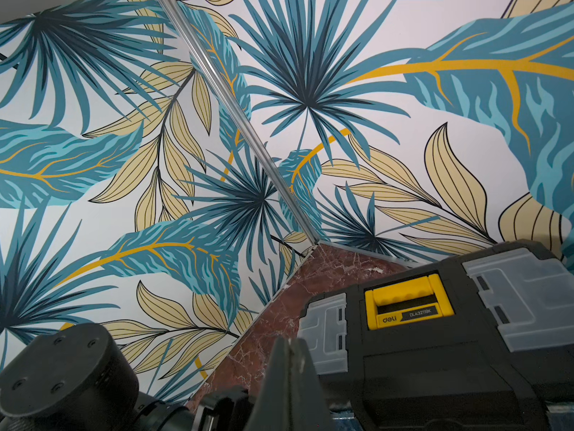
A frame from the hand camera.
The distance between the lens and point (x=233, y=258) is 0.848 m.
Looking through the camera, point (x=425, y=119) is about 0.419 m away.
The distance from the camera to point (x=240, y=19) is 0.563 m.
Point (x=319, y=250) has a depth from the camera of 0.921 m.
The camera sees point (x=132, y=321) at a depth of 0.694 m.
